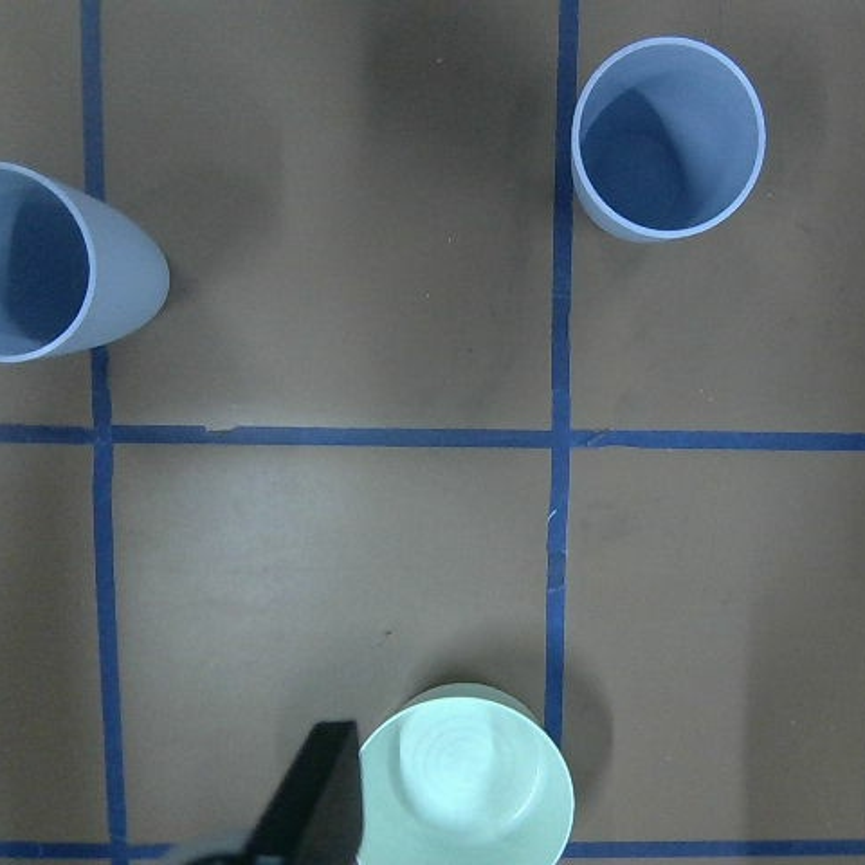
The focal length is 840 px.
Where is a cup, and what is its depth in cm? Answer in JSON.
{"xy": [65, 278], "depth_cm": 42.2}
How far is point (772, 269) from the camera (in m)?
0.45
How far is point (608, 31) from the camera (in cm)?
43.1
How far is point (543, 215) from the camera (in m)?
0.44
